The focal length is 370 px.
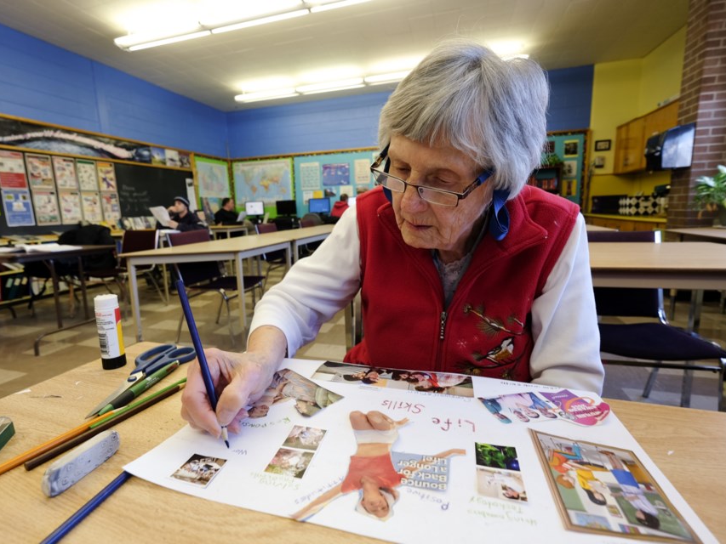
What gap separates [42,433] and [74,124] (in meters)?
5.75

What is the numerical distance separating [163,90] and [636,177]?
7989 millimetres

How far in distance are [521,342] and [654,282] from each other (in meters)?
0.95

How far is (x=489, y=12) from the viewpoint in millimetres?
4257

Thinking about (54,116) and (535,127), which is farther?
(54,116)

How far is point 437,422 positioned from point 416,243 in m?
0.36

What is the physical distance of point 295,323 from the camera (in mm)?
800

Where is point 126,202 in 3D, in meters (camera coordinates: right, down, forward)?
(-3.55, -1.04, 5.35)

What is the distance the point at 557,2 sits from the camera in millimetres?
4081

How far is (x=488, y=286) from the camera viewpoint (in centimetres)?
77

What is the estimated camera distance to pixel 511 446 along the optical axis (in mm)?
442

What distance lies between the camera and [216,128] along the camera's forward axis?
7568mm

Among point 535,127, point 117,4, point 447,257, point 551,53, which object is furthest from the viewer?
point 551,53

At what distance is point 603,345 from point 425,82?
4.27 feet

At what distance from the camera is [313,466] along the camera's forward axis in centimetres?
41

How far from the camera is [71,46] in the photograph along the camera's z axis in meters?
4.49

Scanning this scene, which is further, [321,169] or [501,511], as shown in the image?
[321,169]

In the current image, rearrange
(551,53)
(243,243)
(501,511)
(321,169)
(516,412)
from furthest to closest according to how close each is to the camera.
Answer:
(321,169) → (551,53) → (243,243) → (516,412) → (501,511)

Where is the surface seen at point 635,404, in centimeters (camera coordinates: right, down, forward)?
(39, 19, 53)

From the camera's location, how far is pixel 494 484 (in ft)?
1.25

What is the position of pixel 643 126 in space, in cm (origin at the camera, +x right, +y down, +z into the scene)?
(394, -206, 529)

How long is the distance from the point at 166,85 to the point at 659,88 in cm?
750

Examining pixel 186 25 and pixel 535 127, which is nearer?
pixel 535 127
